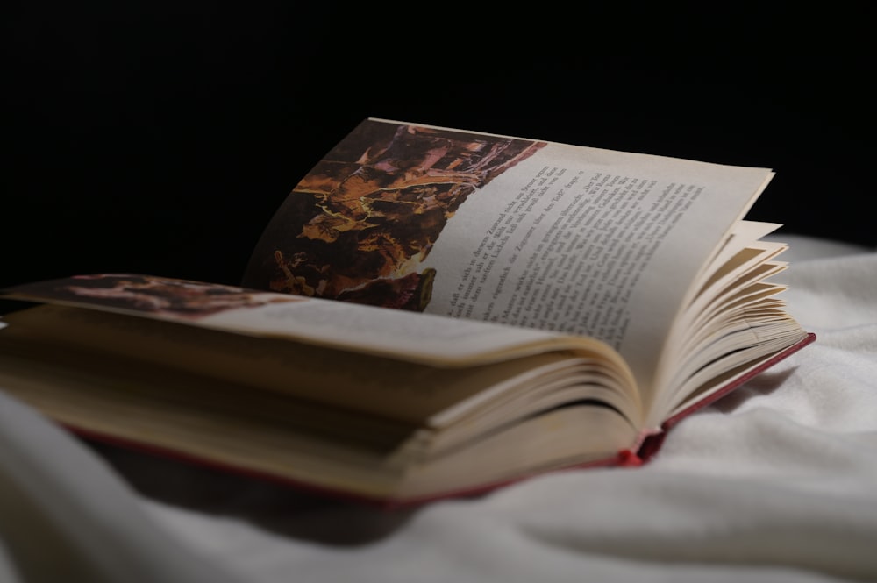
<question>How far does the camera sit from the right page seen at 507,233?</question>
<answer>Estimated at 56.2 cm.</answer>
